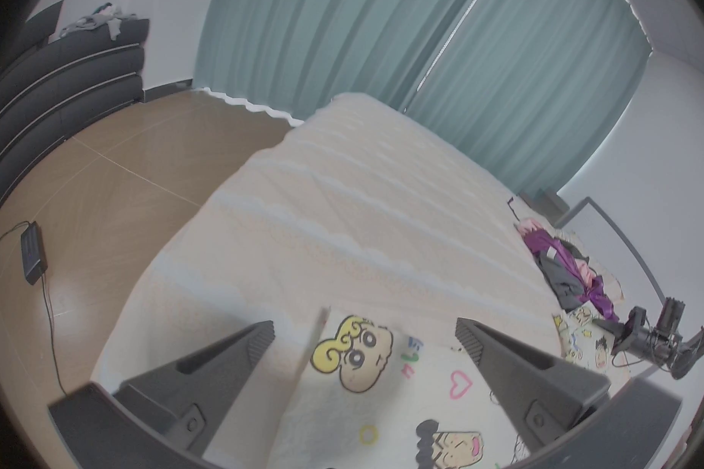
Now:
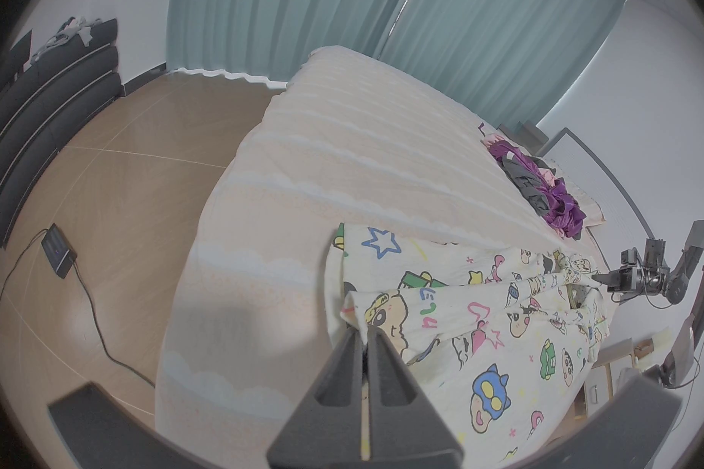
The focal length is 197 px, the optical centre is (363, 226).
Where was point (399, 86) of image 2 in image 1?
[427, 151]
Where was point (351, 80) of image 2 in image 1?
[369, 140]
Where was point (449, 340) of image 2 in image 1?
moved
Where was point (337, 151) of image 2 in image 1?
[300, 337]
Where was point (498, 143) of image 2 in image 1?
[536, 234]
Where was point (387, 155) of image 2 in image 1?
[404, 324]
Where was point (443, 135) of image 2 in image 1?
[481, 233]
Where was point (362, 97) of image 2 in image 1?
[379, 171]
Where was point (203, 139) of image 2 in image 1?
[202, 172]
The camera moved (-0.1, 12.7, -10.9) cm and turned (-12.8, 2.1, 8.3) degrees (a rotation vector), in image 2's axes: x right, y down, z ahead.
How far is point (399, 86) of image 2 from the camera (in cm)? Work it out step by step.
In image 1: (427, 151)
Lens distortion: too large to triangulate
Depth ≈ 59.4 cm
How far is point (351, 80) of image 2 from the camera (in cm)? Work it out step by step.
In image 1: (369, 140)
Lens distortion: too large to triangulate
Depth ≈ 43.2 cm
